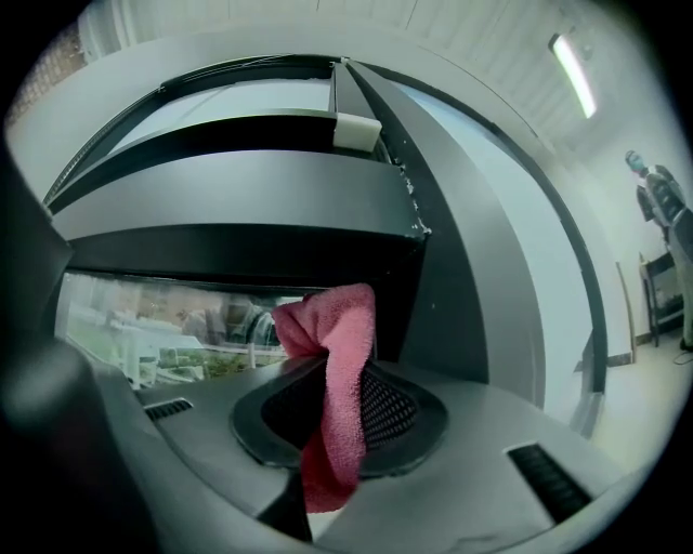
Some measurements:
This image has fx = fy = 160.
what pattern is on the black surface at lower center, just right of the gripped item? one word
Dotted
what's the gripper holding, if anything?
It's holding a pink cloth.
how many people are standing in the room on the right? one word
One
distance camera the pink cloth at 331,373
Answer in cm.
9.1 cm
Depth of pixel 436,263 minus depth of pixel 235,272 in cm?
-2.9 cm
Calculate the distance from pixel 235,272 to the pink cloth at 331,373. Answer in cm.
8.9 cm
